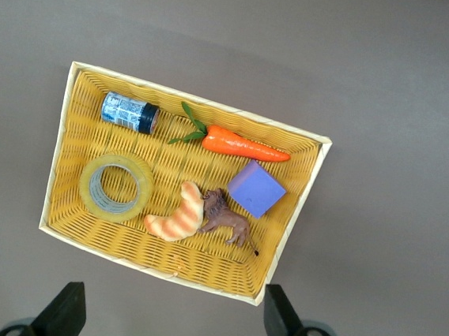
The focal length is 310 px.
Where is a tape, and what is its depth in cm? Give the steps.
Pixel: (112, 210)
Edges: (79, 187), (152, 187)
Span in pixels = 152 - 79 = 73 px
Physical span ≈ 11.7 cm
Depth = focal length · physical span / span in pixels = 310 · 11.7 / 73 = 49.7 cm
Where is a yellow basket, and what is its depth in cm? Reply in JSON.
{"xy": [200, 262], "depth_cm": 53.5}
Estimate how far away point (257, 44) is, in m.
0.47
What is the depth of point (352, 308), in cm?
56.2
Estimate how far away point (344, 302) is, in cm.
56.1
